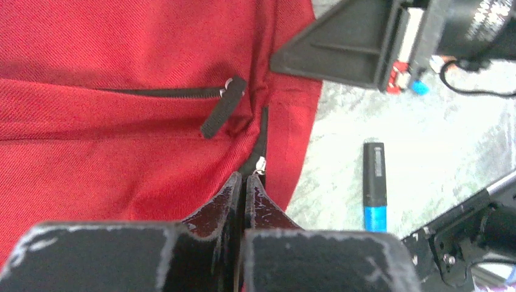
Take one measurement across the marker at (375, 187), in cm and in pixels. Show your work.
Real size ≈ 2.5 cm
Edges: (363, 187), (386, 187)
Apparent size = 386 − 363 = 23 px
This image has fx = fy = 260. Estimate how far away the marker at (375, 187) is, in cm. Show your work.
Depth = focal length × real size ÷ apparent size = 260 × 2.5 ÷ 23 = 28.3 cm
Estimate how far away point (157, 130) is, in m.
0.228
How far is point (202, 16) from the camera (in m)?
0.226
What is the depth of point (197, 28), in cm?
22.7
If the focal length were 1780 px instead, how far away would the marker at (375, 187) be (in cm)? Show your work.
Depth = focal length × real size ÷ apparent size = 1780 × 2.5 ÷ 23 = 193.5 cm
